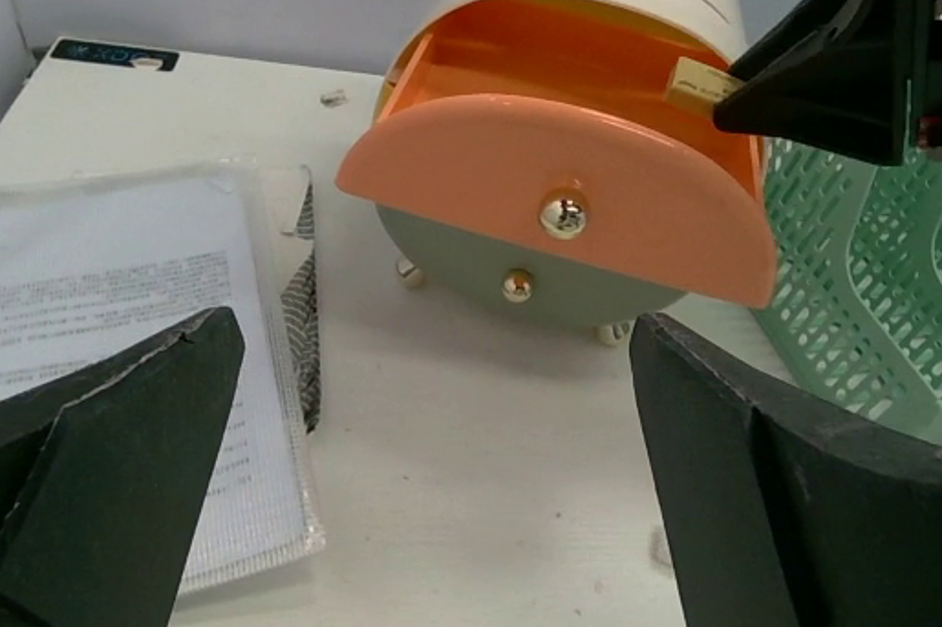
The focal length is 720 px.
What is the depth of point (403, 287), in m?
0.54
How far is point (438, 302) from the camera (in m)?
0.53
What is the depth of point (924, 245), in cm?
51.6
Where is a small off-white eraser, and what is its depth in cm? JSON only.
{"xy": [697, 85], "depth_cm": 32.6}
